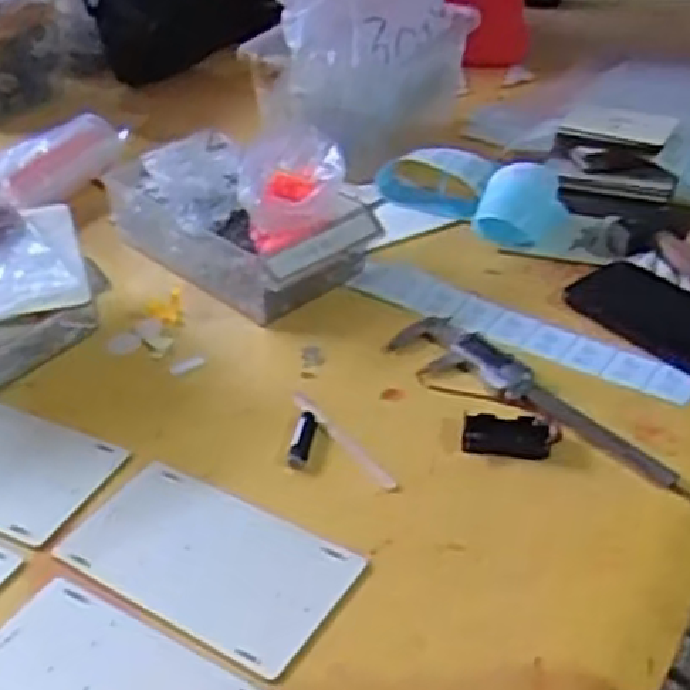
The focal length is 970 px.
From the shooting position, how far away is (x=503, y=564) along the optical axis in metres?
0.589

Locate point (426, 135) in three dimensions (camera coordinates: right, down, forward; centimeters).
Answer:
(9.2, -23.8, 111.4)

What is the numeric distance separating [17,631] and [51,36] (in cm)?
90.6

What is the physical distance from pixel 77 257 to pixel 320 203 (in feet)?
0.700

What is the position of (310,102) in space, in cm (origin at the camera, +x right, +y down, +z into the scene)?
(-3.8, -25.9, 104.1)

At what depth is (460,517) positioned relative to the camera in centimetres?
61.8

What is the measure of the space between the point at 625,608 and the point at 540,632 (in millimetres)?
55

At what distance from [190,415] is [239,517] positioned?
0.413 feet

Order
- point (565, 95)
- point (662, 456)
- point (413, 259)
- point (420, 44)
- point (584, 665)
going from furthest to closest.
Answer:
point (565, 95)
point (420, 44)
point (413, 259)
point (662, 456)
point (584, 665)

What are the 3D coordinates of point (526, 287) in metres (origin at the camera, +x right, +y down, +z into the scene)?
(0.157, -0.050, 0.863)

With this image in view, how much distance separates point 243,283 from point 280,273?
0.056 metres

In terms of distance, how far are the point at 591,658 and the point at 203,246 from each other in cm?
44.9

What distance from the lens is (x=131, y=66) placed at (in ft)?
4.454

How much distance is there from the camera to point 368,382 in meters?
0.744

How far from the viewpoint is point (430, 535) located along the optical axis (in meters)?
0.606

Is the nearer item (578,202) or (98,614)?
(98,614)

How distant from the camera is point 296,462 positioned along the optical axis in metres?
0.667

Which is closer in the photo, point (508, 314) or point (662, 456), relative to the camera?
point (662, 456)

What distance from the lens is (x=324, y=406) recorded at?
2.362 ft

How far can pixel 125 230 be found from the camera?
3.040ft

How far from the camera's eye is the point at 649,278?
845 mm

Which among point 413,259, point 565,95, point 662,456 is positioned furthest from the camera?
point 565,95

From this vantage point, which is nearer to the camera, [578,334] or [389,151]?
[578,334]
